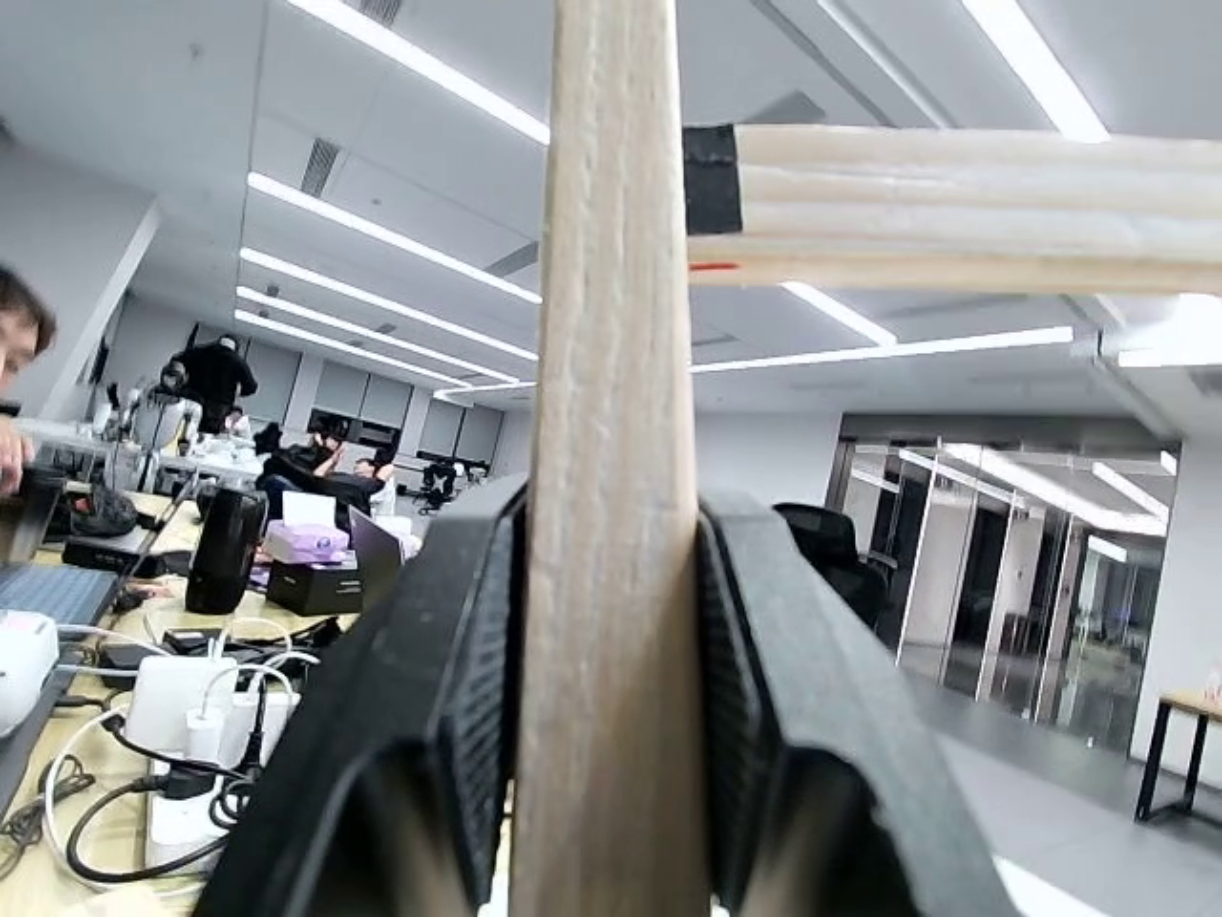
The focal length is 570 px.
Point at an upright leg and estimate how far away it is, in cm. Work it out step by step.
Position in the image: (611, 480)
Opposite edges: (533, 458), (694, 458)
Span in pixels = 694 - 533 = 161 px
Real span ≈ 2.2 cm
Depth = focal length * real span / span in pixels = 570 * 2.2 / 161 = 7.8 cm
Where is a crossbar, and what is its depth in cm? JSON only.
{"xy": [955, 209], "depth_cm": 13.0}
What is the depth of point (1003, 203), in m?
0.130
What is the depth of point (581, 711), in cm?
7.2
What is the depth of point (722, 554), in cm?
6.9
